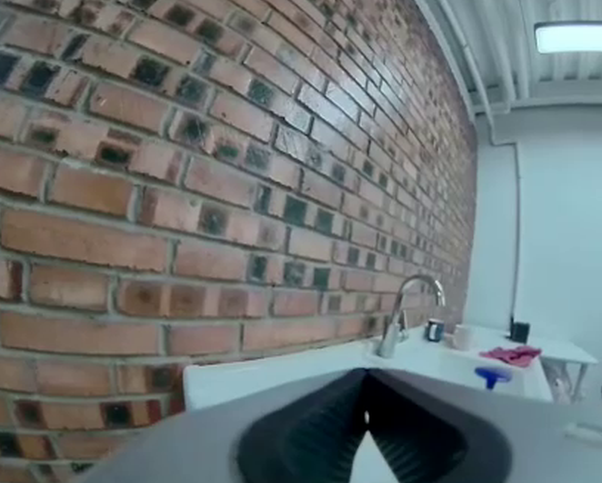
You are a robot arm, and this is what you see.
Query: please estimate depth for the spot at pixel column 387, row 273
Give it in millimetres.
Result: About 635 millimetres from the camera.
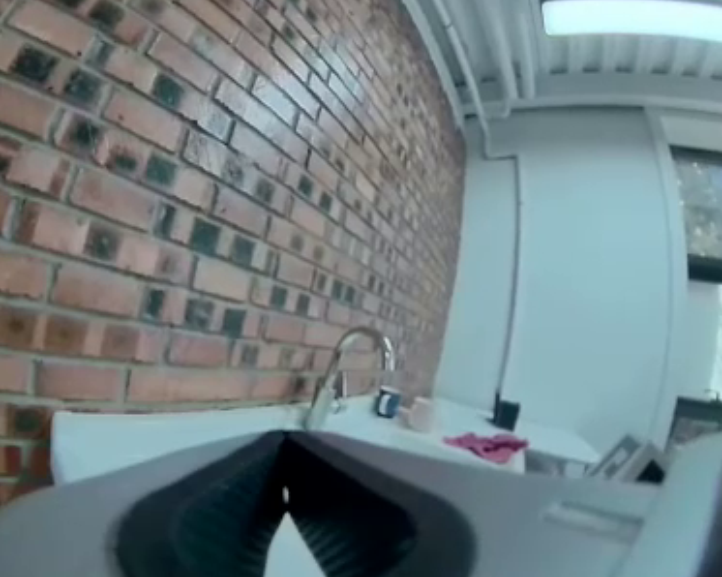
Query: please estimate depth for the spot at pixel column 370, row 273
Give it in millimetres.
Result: About 866 millimetres from the camera.
